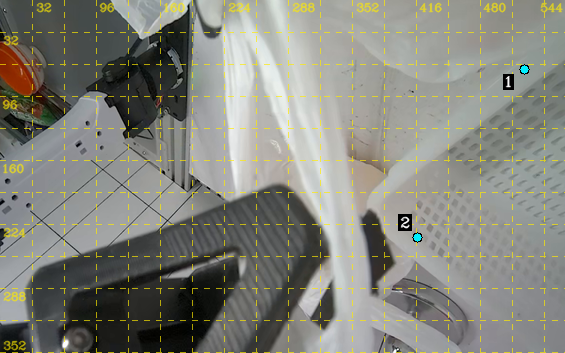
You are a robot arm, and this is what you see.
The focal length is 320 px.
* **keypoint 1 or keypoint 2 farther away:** Keypoint 2.
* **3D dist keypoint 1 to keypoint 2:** 6.9 in.
